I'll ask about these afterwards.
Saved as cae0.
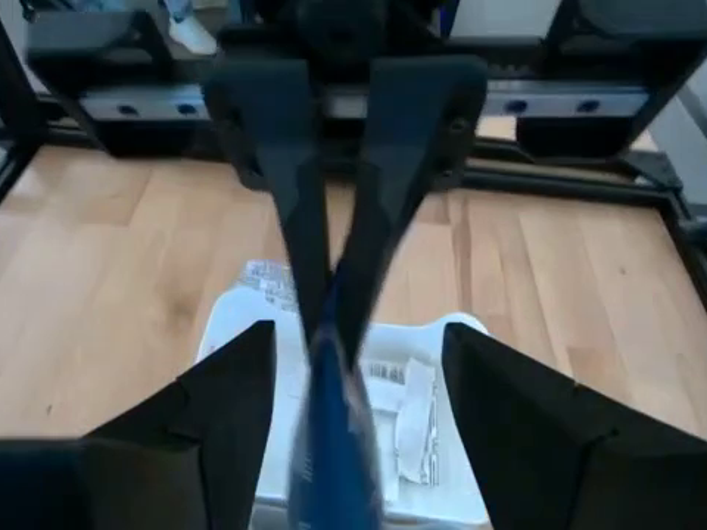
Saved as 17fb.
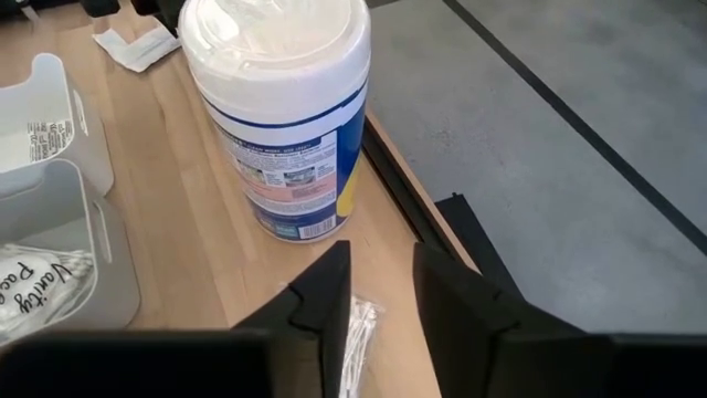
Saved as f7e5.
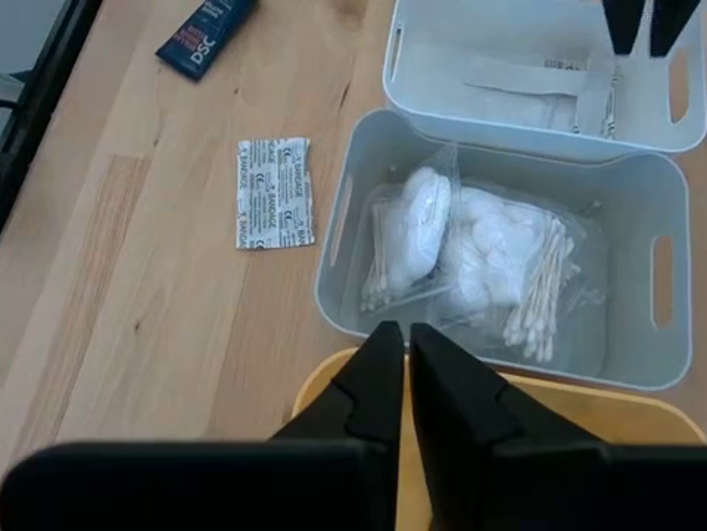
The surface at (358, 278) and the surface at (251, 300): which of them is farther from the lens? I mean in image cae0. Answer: The surface at (251, 300).
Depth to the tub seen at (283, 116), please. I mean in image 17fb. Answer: 19.1 centimetres.
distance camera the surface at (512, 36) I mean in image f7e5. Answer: 37.3 centimetres.
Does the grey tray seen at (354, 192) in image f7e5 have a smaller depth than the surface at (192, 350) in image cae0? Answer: Yes.
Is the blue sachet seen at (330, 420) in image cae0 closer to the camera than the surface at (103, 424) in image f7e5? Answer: Yes.
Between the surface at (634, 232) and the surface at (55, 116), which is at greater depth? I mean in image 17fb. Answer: The surface at (634, 232).
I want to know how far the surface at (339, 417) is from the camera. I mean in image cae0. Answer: 10.8 centimetres.
